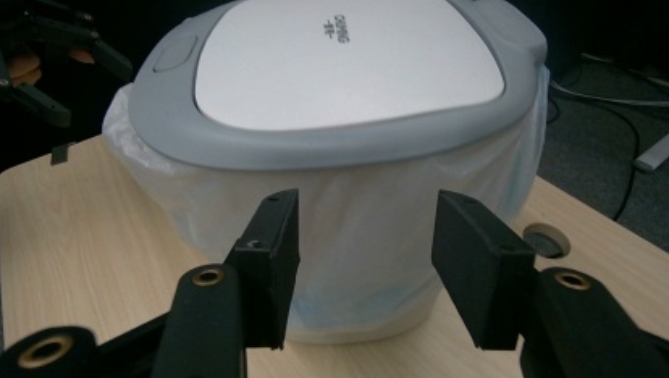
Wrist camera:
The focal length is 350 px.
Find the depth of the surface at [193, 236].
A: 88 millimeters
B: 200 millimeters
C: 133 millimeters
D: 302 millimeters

B

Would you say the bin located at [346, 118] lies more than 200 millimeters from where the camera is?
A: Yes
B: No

B

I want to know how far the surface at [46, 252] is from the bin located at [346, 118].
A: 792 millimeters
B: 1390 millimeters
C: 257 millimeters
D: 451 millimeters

D

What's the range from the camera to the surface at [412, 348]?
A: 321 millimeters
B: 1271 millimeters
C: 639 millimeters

A

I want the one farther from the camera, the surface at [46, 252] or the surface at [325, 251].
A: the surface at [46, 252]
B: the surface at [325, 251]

A

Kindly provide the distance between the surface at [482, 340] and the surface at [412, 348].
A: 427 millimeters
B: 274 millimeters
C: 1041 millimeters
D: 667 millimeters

B

